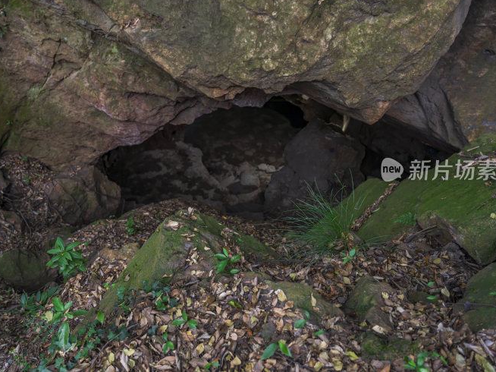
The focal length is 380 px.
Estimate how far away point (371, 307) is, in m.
2.180
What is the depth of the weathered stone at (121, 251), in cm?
334.2
